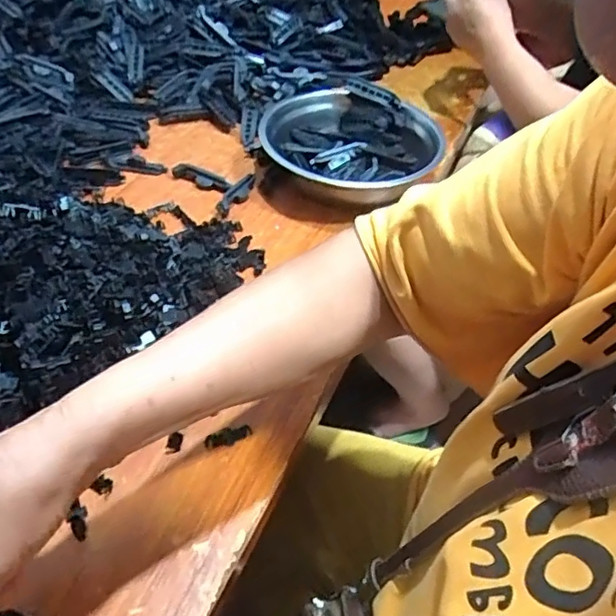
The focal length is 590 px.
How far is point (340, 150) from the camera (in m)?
0.65
